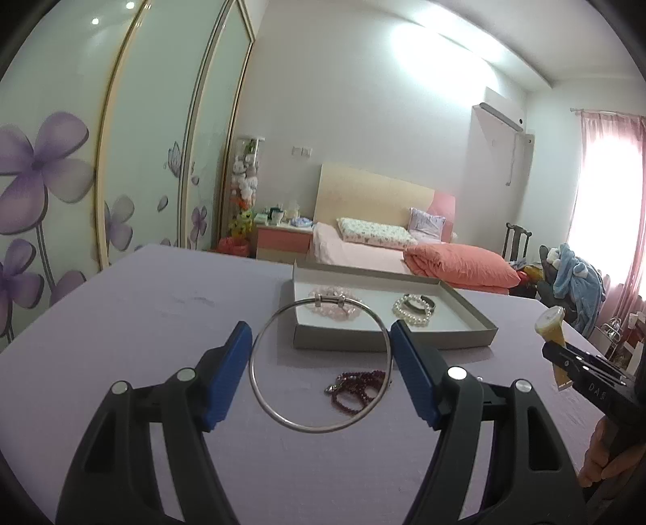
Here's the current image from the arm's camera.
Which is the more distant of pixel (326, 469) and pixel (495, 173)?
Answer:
pixel (495, 173)
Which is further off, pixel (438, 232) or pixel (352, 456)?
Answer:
pixel (438, 232)
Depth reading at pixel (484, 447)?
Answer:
16 centimeters
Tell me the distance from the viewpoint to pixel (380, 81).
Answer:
195 centimeters
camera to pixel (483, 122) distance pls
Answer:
215 centimeters
